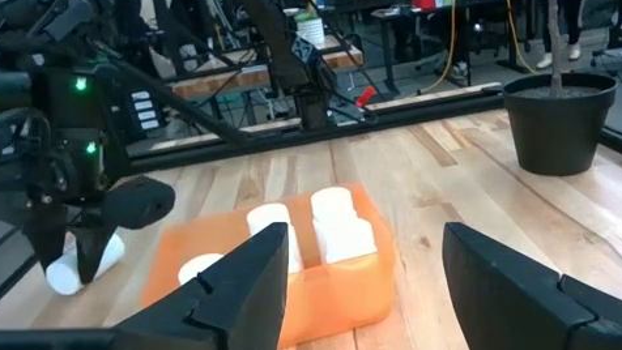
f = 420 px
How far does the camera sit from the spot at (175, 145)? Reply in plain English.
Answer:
Approximately 83.0 cm.
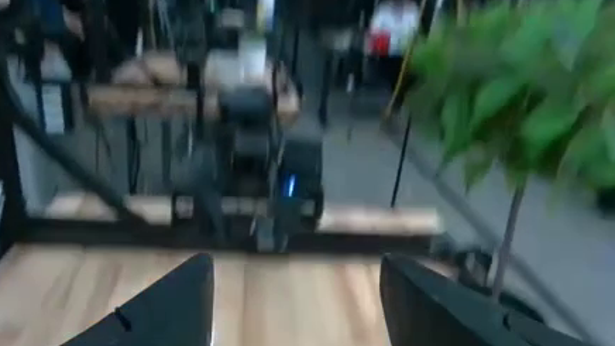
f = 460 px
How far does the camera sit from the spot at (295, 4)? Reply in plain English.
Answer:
Approximately 354.9 cm.
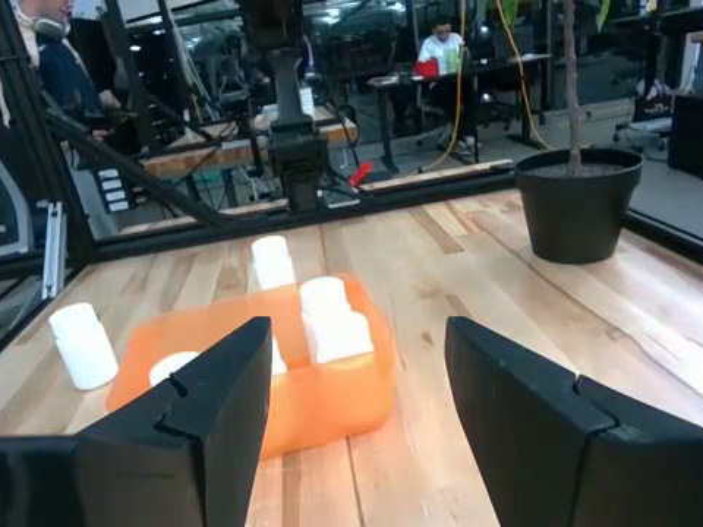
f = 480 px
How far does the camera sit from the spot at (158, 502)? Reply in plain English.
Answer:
Approximately 4.9 cm.
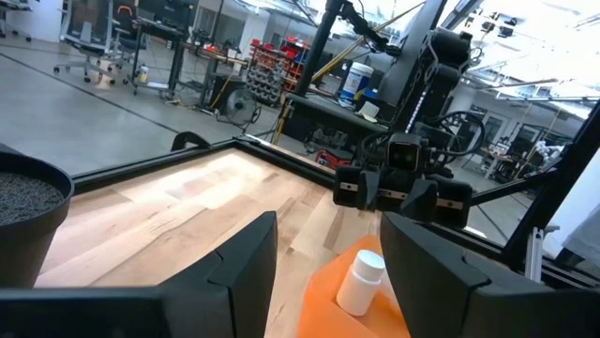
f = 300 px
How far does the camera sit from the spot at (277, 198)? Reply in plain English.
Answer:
Approximately 65.1 cm.
